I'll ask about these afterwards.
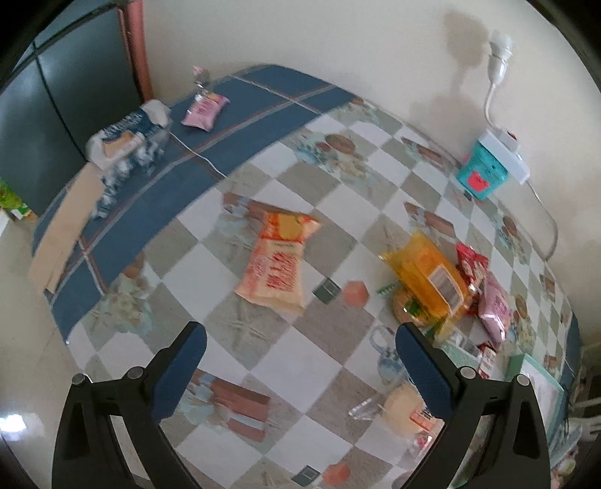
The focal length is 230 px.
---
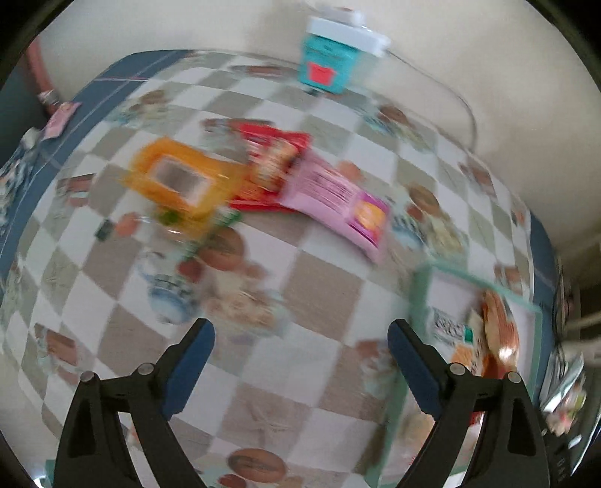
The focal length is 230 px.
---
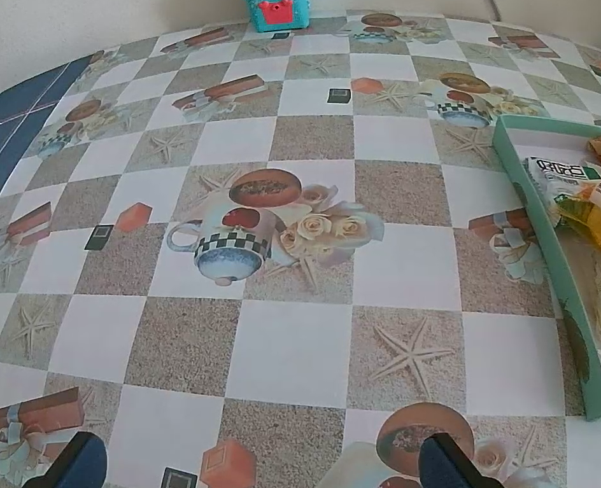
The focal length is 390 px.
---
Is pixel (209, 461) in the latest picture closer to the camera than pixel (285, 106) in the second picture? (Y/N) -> Y
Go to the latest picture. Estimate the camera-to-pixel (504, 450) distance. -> Approximately 16.3 centimetres
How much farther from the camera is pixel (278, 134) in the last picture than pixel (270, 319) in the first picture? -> 10.4 centimetres
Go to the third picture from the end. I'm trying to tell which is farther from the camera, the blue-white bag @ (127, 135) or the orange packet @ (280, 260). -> The blue-white bag
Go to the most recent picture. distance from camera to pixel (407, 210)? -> Approximately 25.9 centimetres
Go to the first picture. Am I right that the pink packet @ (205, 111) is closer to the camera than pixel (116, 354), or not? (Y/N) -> N
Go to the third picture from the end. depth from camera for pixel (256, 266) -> Approximately 20.4 centimetres
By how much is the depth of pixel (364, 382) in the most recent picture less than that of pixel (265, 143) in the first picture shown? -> 11.3 centimetres
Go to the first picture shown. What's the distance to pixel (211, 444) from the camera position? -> Approximately 15.6 centimetres
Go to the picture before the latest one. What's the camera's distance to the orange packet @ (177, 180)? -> Approximately 14.0 centimetres
